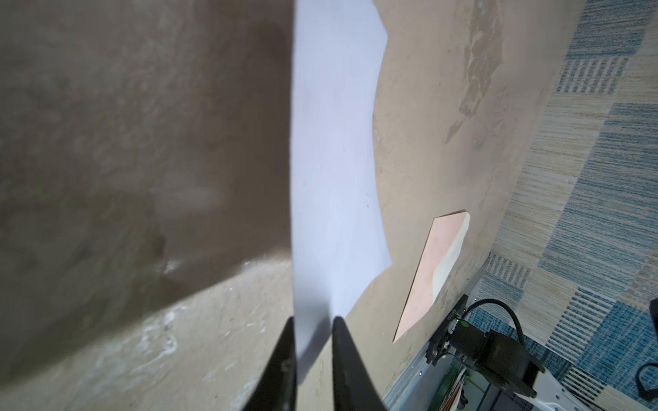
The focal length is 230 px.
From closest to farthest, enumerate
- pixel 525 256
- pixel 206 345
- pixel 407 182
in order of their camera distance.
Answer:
pixel 206 345 < pixel 407 182 < pixel 525 256

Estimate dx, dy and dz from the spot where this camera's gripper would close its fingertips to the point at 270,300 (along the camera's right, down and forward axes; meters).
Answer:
(-0.023, 0.000, 0.028)

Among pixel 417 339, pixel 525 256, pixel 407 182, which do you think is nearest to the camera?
pixel 407 182

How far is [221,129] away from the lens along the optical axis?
80 mm

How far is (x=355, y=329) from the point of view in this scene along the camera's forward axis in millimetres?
205

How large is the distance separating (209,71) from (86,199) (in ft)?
0.160

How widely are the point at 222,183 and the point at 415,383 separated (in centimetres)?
60.6

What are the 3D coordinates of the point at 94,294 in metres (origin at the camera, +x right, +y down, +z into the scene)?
(-0.068, 0.028, 0.071)

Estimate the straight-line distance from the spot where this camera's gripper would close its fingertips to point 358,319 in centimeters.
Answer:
12.4

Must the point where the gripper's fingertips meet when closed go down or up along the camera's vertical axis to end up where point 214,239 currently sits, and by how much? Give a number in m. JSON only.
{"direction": "up", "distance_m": 0.036}

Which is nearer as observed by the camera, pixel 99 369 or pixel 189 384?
pixel 99 369

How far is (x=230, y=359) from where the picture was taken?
11.7 cm

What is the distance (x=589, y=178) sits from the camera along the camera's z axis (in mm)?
542

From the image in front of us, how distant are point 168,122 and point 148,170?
0.015 meters

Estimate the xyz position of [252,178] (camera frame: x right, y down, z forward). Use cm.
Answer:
(-2.5, -0.8, 9.3)

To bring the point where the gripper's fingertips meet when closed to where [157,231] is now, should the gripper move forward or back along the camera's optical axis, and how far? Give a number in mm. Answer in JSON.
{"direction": "back", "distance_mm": 17}

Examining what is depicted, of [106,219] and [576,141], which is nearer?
[106,219]

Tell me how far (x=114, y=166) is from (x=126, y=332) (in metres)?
0.055

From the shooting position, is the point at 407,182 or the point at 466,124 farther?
the point at 466,124

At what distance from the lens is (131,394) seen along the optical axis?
0.290 ft

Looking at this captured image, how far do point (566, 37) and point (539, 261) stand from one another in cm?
51.2

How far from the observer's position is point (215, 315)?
10.2cm

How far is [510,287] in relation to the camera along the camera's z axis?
699mm

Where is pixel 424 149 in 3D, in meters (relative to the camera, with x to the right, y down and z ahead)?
(0.088, -0.037, 0.185)

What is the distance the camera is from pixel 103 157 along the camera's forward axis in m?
0.063

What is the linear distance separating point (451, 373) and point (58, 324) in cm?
111.9

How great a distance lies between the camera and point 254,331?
12.2 centimetres
